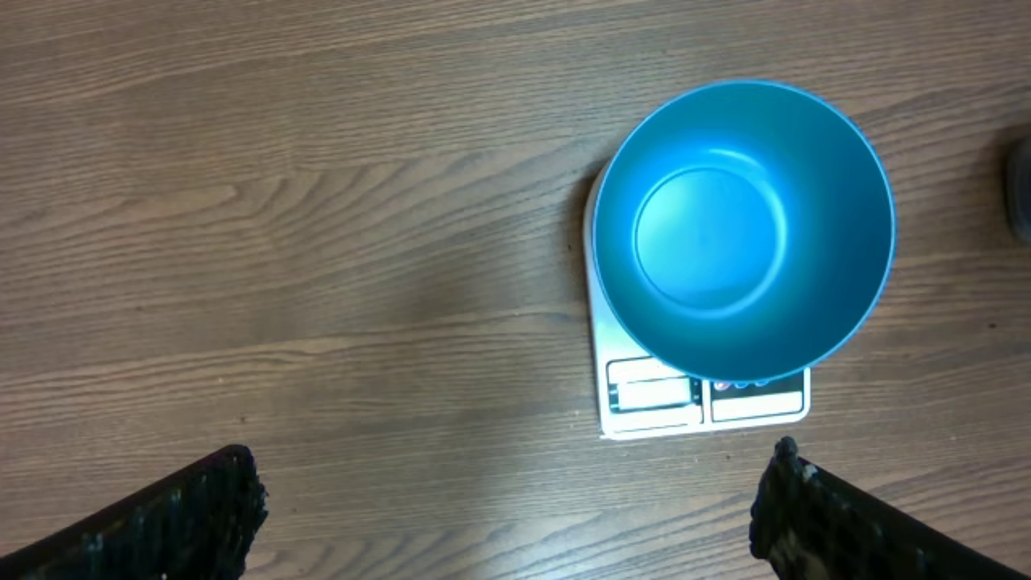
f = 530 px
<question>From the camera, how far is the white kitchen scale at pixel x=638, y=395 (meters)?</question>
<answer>Approximately 0.379 meters</answer>
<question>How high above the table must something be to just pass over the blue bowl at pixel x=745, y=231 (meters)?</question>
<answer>Approximately 0.100 meters</answer>
